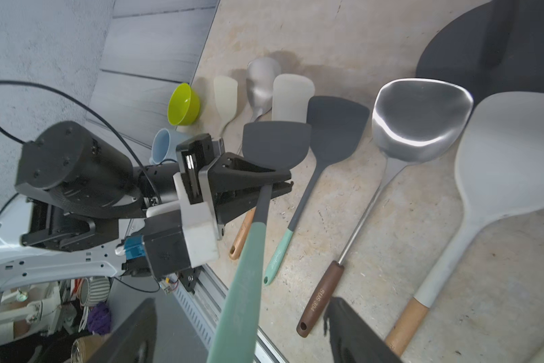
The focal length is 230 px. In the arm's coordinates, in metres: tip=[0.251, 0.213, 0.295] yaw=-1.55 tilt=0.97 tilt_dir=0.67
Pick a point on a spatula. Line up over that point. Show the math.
Spatula: at (245, 270)
Where the gripper would land: (385, 258)
Offset right in the picture ≈ -0.020 m
Offset up in the picture ≈ 0.007 m, after correcting for the viewing angle (in raw pixels, the point is below the landing spot)
Picture right, in the arm's axes = (cos(yaw), sin(yaw)) = (cos(-1.55), sin(-1.55)) = (0.021, -1.000)
Picture up, in the arm's axes = (-sin(yaw), cos(yaw)) = (1.000, 0.021)
Move = offset right × picture right + offset up × picture up = -0.020 × (0.021, -1.000) + 0.007 × (1.000, 0.021) = (0.007, 0.020) m
Target = tip + move = (0.251, 0.213) + (0.007, 0.020) = (0.258, 0.233) m
Length of the move = √(0.007² + 0.020²) = 0.021 m
Already lined up (within 0.02 m)? 0.021 ≥ 0.02, so no
